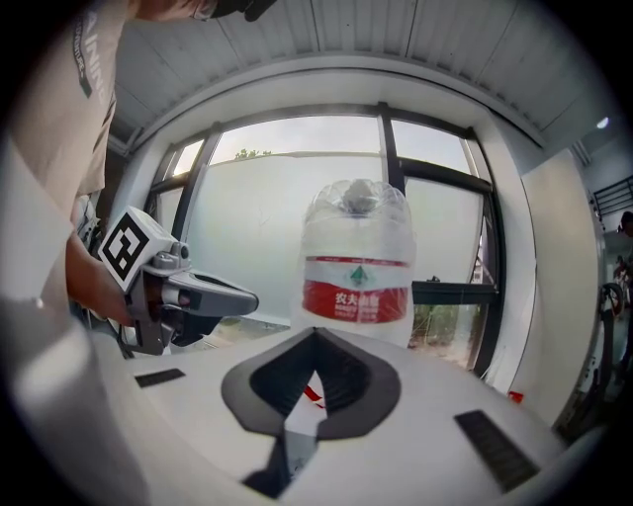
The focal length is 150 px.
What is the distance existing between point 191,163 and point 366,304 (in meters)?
2.132

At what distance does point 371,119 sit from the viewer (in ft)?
3.334

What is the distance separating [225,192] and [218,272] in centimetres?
65.8

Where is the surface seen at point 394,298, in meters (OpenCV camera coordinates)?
(0.122, 0.073, 0.216)

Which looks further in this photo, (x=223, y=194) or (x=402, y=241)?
(x=223, y=194)

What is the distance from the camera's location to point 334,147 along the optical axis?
100.6cm

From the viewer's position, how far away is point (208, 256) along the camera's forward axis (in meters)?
1.030

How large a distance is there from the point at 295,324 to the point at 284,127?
61.28 inches

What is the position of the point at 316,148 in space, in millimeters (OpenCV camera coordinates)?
(-10, -816, 1025)

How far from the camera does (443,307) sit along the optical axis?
86.2cm

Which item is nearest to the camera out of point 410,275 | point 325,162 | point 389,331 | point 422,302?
point 389,331

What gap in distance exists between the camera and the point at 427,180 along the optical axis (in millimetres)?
875

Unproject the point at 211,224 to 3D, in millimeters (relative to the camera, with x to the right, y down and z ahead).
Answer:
(-866, -232, 1059)

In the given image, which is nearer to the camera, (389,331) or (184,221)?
(389,331)

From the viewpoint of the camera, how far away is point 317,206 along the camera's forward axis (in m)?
0.284

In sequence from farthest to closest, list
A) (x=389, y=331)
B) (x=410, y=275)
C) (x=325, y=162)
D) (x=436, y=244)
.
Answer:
1. (x=325, y=162)
2. (x=436, y=244)
3. (x=410, y=275)
4. (x=389, y=331)

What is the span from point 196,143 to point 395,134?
2208 millimetres

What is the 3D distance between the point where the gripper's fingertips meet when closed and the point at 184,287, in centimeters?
13.7

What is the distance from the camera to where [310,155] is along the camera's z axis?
39.78 inches

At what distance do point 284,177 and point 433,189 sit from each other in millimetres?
1102

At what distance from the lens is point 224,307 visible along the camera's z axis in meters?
0.150

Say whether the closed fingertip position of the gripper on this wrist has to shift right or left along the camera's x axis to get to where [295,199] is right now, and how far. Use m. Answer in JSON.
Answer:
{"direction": "left", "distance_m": 0.144}

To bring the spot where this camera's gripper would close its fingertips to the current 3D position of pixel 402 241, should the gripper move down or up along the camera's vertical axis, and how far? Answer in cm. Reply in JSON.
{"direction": "up", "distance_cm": 7.2}

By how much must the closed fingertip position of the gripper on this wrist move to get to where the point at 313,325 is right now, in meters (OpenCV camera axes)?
(0.000, 0.071, 0.133)

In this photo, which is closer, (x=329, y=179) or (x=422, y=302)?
(x=422, y=302)

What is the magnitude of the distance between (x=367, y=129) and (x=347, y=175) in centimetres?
53.5

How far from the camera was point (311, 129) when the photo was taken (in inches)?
41.99
